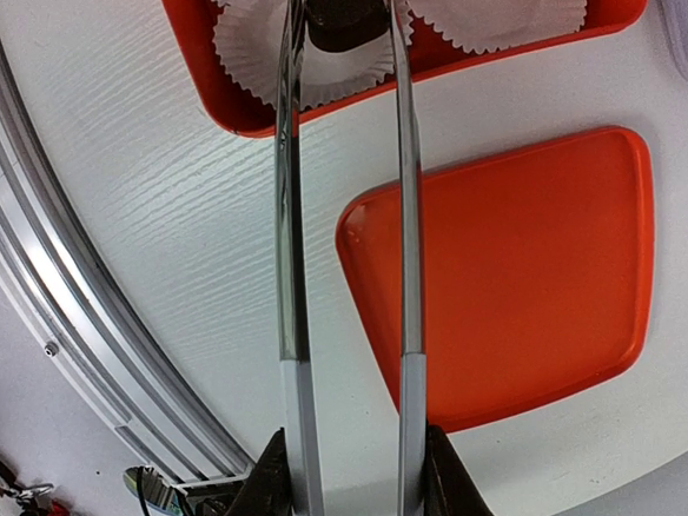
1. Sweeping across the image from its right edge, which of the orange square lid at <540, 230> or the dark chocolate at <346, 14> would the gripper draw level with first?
the orange square lid
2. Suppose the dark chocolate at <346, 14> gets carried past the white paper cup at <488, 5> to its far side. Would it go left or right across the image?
right
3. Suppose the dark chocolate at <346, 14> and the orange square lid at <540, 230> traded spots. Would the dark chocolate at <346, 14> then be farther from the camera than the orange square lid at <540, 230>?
yes
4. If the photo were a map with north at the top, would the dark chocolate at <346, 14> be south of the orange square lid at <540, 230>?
no
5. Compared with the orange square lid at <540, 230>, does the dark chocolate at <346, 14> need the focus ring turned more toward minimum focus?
yes
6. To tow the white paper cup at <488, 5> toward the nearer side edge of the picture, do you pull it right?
yes
